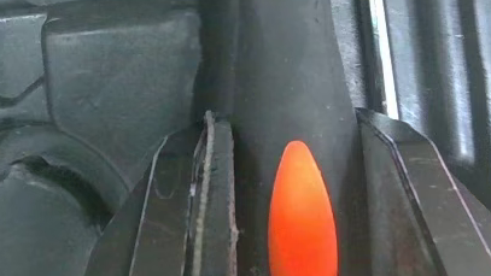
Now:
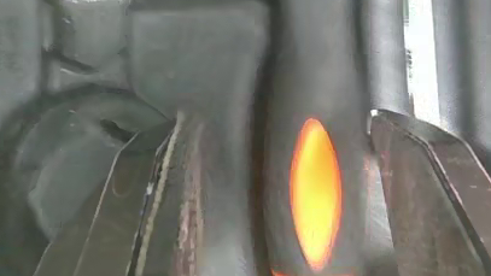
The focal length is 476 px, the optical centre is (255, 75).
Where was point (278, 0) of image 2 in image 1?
[215, 6]
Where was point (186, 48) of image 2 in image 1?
[114, 70]
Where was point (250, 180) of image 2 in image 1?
hidden
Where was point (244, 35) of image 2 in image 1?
[180, 50]
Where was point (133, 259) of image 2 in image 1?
on the gripper
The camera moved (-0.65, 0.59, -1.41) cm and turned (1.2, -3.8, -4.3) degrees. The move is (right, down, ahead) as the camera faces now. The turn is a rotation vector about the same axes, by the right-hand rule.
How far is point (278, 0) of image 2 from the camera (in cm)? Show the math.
In image 1: (215, 6)
Lens distortion: small
Without the rotation = (215, 6) rotated by (-1.2, 3.8, 4.3) degrees = (252, 15)
Shift in x = 252 - 278 = -26 px
Pixels from centre = 252 - 255 = -3 px
Depth = (focal length × move right - pixels from centre × move ahead) / shift = (476 × (-0.65) - (-3) × (-1.41)) / (-26) = (-309.4 - 4.23) / (-26) = -313.63 / (-26) = 12.1 cm
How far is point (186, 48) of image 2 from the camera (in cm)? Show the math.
In image 1: (114, 70)
Lens distortion: small
Without the rotation = (114, 70) rotated by (-1.2, 3.8, 4.3) degrees = (148, 71)
Shift in x = 148 - 186 = -38 px
Pixels from centre = 148 - 255 = -107 px
Depth = (focal length × move right - pixels from centre × move ahead) / shift = (476 × (-0.65) - (-107) × (-1.41)) / (-38) = (-309.4 - 150.87) / (-38) = -460.27 / (-38) = 12.1 cm
